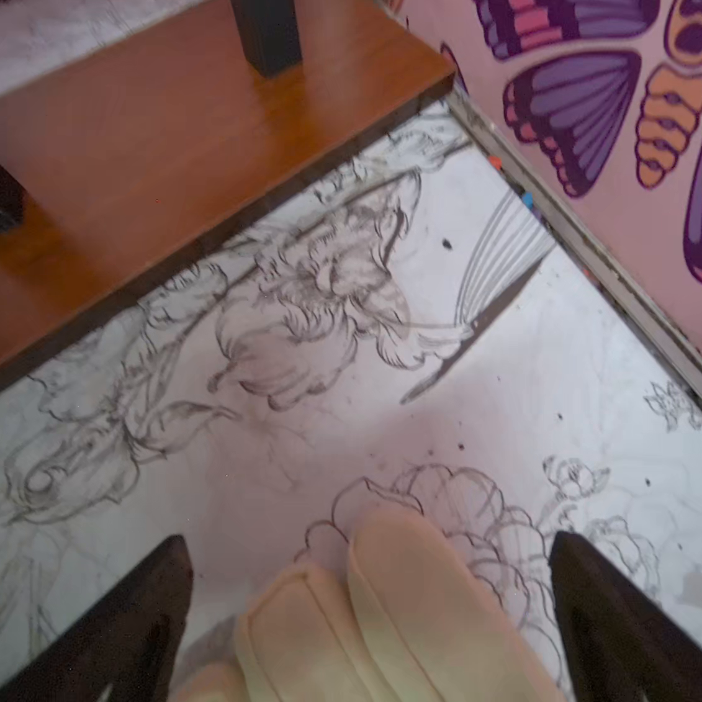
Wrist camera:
how much distance between gripper fingers and the beige glove located at 408,616 about 4.6cm
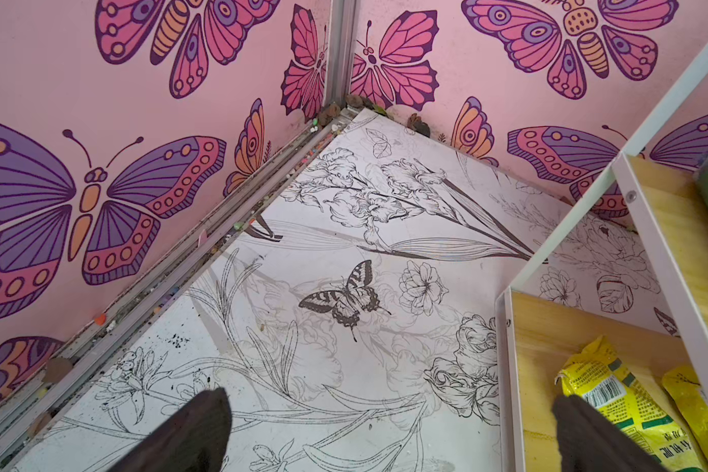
how much distance between gripper fingers and the packets located at 611,394 about 26.1cm
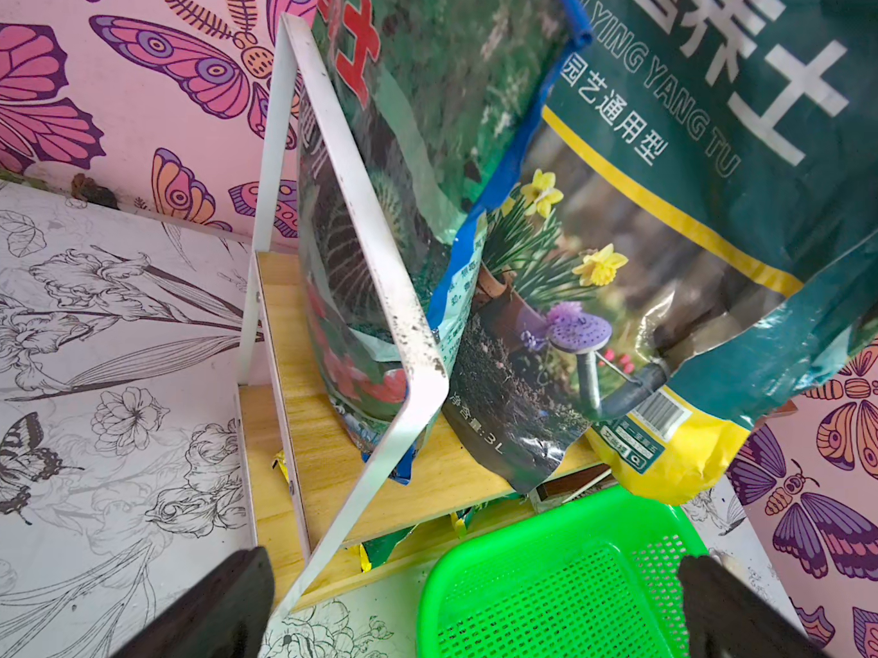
how much distance between gripper fingers and the shelf plank located at 345,463 about 17.3cm
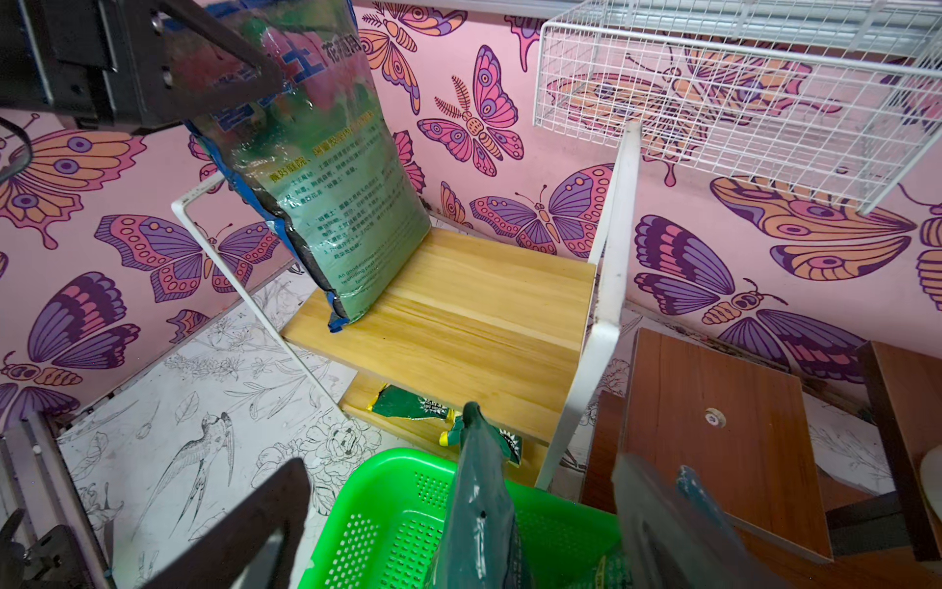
how much distance between gripper fingers and the dark green bag located at 478,510 about 7.3cm
